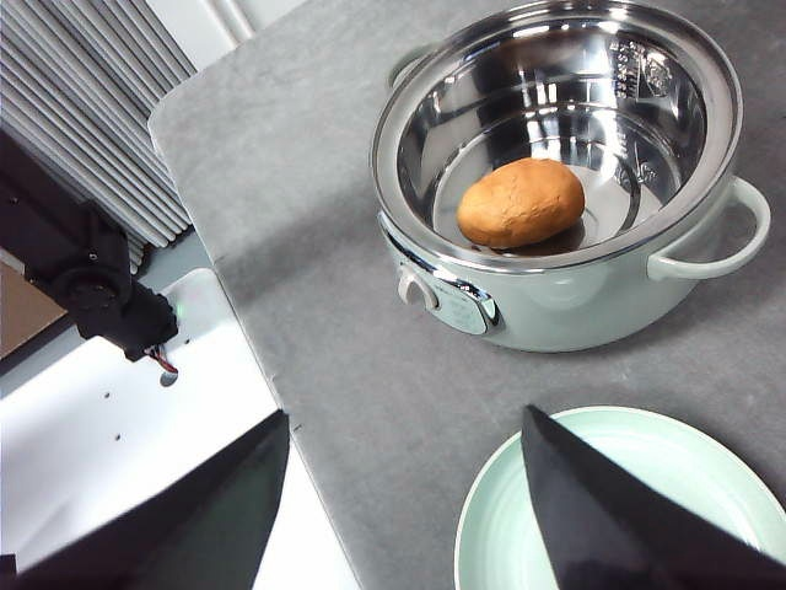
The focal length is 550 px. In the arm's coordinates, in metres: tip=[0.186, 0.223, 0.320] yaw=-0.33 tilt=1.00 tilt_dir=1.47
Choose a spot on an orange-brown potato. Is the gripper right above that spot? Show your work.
Orange-brown potato: at (520, 203)
Going straight down, the gripper lands at: (554, 585)
Gap right in the picture ≈ 0.020 m (measured in the arm's xy plane; from this camera angle, the point appears left of the landing spot)
Gap up in the picture ≈ 0.226 m
Picture right, in the arm's axes = (cos(yaw), sin(yaw)) = (cos(-0.33), sin(-0.33)) = (0.946, -0.324)
Picture up, in the arm's axes = (-sin(yaw), cos(yaw)) = (0.324, 0.946)
Move = gap right · picture right + gap up · picture up = 0.020 · (0.946, -0.324) + 0.226 · (0.324, 0.946) = (0.092, 0.207) m
Target = tip + move = (0.186, 0.223) + (0.092, 0.207) = (0.278, 0.430) m
Length of the move = √(0.092² + 0.207²) = 0.227 m
Lined up (within 0.02 m)? 0.227 ≥ 0.02, so no
